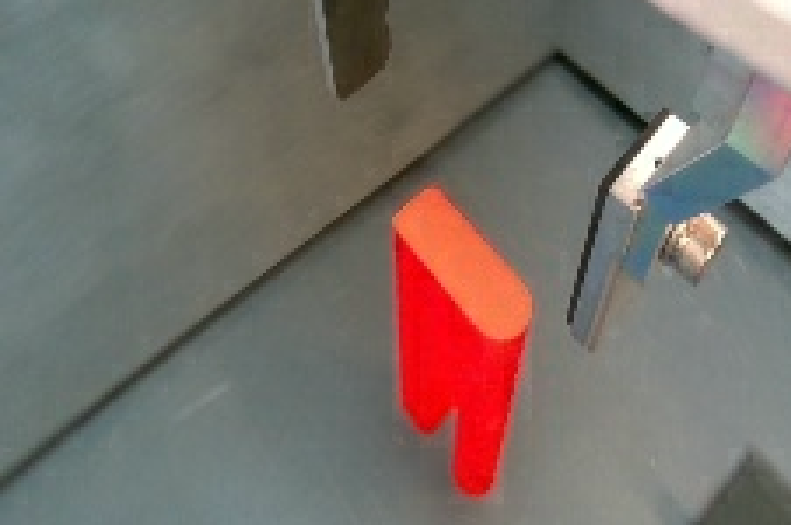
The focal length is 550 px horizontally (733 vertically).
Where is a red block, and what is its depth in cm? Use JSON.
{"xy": [463, 316], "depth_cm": 17.0}
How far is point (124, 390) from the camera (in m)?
0.263
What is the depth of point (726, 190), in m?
0.091
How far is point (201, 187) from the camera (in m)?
0.268
